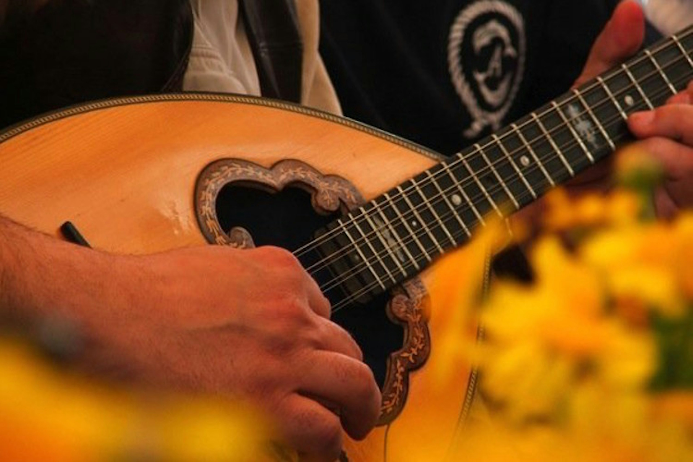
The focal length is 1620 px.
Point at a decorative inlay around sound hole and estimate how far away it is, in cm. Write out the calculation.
Location: (322, 204)
Edges: (229, 158), (424, 360)
Span in pixels = √((424 - 229)² + (360 - 158)²) = 281 px
Real span ≈ 13.1 cm
Depth = focal length · real span / span in pixels = 1620 · 13.1 / 281 = 75.5 cm
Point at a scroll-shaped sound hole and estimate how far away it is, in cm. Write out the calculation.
Location: (296, 225)
Edges: (222, 158), (419, 366)
Span in pixels = √((419 - 222)² + (366 - 158)²) = 286 px
Real span ≈ 13.4 cm
Depth = focal length · real span / span in pixels = 1620 · 13.4 / 286 = 75.9 cm
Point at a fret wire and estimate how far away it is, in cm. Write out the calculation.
Location: (396, 235)
Edges: (374, 200), (416, 269)
Span in pixels = √((416 - 374)² + (269 - 200)²) = 81 px
Real span ≈ 3.9 cm
Depth = focal length · real span / span in pixels = 1620 · 3.9 / 81 = 78.0 cm
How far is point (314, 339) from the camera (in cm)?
65.4
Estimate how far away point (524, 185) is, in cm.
82.5
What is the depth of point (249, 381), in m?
0.629
